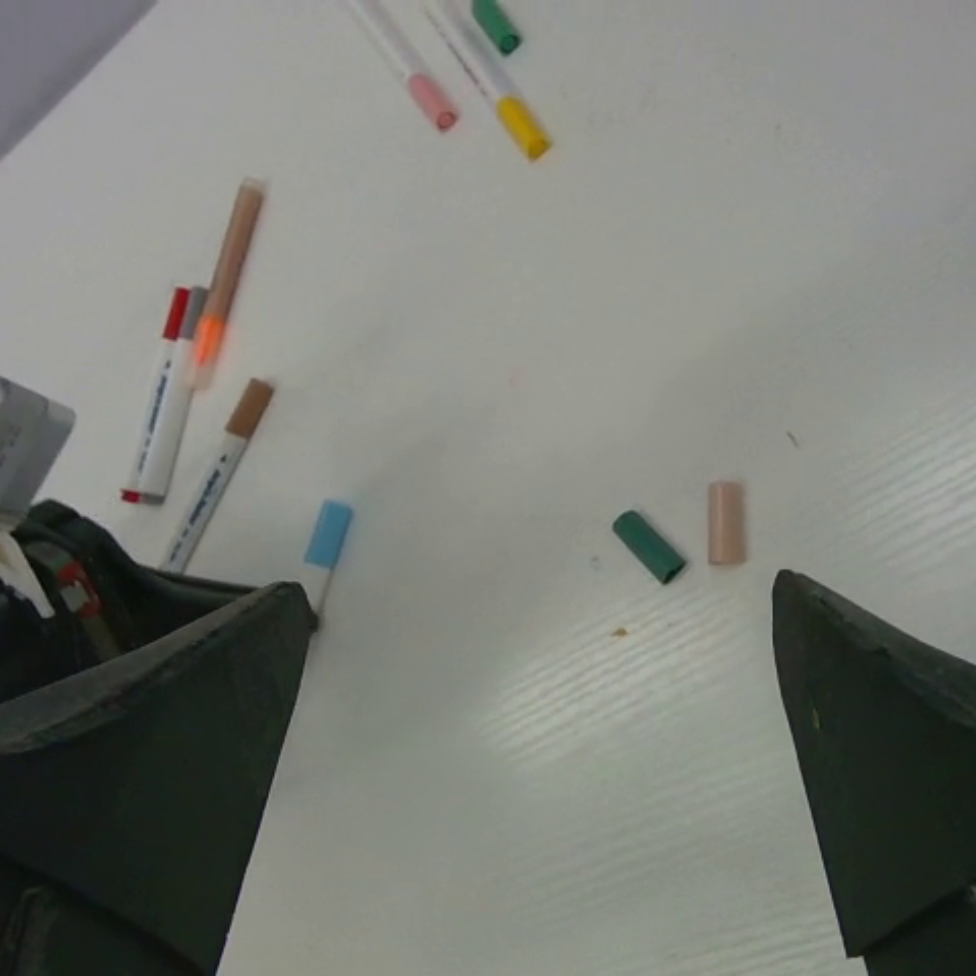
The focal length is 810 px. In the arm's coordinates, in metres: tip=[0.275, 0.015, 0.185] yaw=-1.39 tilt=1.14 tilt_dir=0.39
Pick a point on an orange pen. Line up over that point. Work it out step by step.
Orange pen: pixel (210, 330)
Where the gripper would land: (744, 630)
Gap right in the image ≈ -0.275 m
Gap up in the image ≈ 0.168 m
Image right, in the arm's axes = (cos(yaw), sin(yaw)) = (cos(-1.39), sin(-1.39)) = (0.180, -0.984)
Image up, in the arm's axes = (-sin(yaw), cos(yaw)) = (0.984, 0.180)
Move = gap right * image right + gap up * image up = -0.275 * (0.180, -0.984) + 0.168 * (0.984, 0.180) = (0.116, 0.301) m
Target = tip + move = (0.275, 0.015) + (0.116, 0.301) = (0.391, 0.316) m
Length of the move = sqrt(0.116^2 + 0.301^2) = 0.323 m
Already lined up (within 0.02 m)? 0.323 >= 0.02, so no
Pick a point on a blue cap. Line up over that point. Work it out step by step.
Blue cap: pixel (332, 519)
Where the gripper would land: (744, 630)
Gap right in the image ≈ -0.192 m
Gap up in the image ≈ 0.058 m
Image right, in the arm's axes = (cos(yaw), sin(yaw)) = (cos(-1.39), sin(-1.39)) = (0.180, -0.984)
Image up, in the arm's axes = (-sin(yaw), cos(yaw)) = (0.984, 0.180)
Move = gap right * image right + gap up * image up = -0.192 * (0.180, -0.984) + 0.058 * (0.984, 0.180) = (0.023, 0.199) m
Target = tip + move = (0.275, 0.015) + (0.023, 0.199) = (0.298, 0.214) m
Length of the move = sqrt(0.023^2 + 0.199^2) = 0.200 m
Already lined up (within 0.02 m)? 0.200 >= 0.02, so no
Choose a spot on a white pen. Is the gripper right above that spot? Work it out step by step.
White pen: pixel (257, 397)
Where the gripper would land: (744, 630)
Gap right in the image ≈ -0.239 m
Gap up in the image ≈ 0.125 m
Image right, in the arm's axes = (cos(yaw), sin(yaw)) = (cos(-1.39), sin(-1.39)) = (0.180, -0.984)
Image up, in the arm's axes = (-sin(yaw), cos(yaw)) = (0.984, 0.180)
Move = gap right * image right + gap up * image up = -0.239 * (0.180, -0.984) + 0.125 * (0.984, 0.180) = (0.080, 0.258) m
Target = tip + move = (0.275, 0.015) + (0.080, 0.258) = (0.355, 0.273) m
Length of the move = sqrt(0.080^2 + 0.258^2) = 0.270 m
Lined up (within 0.02 m)? 0.270 >= 0.02, so no
